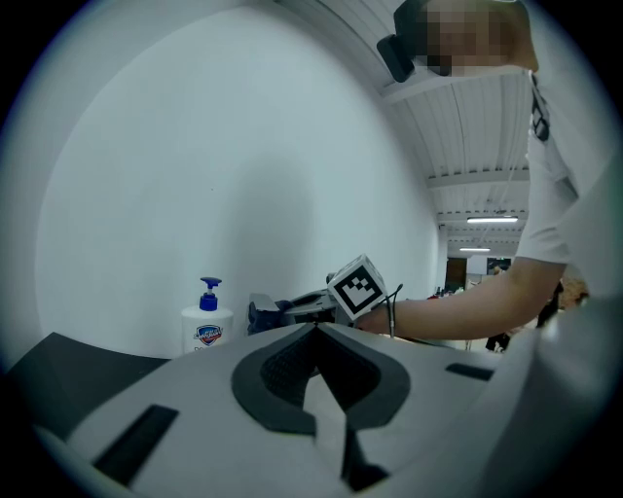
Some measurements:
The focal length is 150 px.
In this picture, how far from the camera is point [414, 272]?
1278mm
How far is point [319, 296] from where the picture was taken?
271mm
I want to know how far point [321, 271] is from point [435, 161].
2423mm
